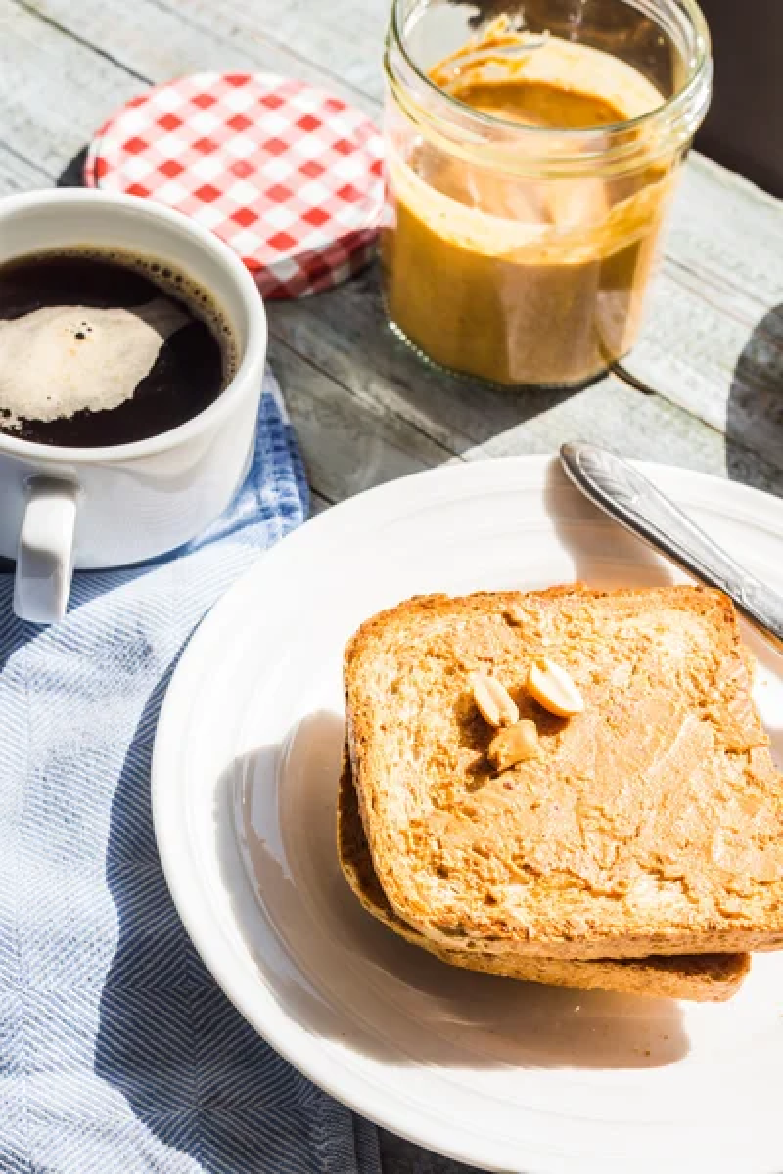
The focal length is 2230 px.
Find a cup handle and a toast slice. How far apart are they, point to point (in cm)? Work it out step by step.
Cup handle: at (46, 550), depth ≈ 56.2 cm
Toast slice: at (533, 969), depth ≈ 53.8 cm
Gap in the image plane ≈ 15.8 cm
Depth gap = 56.2 − 53.8 = 2.4 cm
Total distance = √(gap in the image plane² + depth gap²) = √(15.8² + 2.4²) = 16.0 cm
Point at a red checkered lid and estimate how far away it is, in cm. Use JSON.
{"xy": [253, 171], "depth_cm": 71.0}
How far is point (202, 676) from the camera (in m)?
0.578
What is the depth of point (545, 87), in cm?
66.2
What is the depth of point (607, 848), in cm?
53.9
